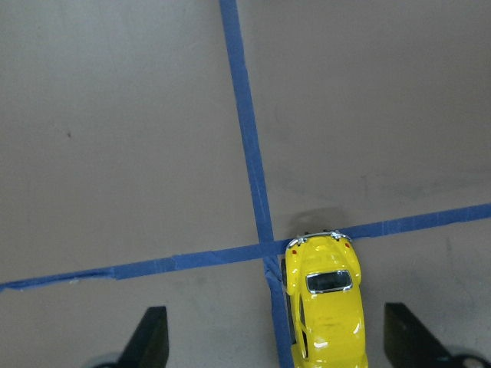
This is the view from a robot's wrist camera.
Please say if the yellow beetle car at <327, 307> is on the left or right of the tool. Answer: Right, judging by the image.
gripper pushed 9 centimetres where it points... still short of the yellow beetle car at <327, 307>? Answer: No
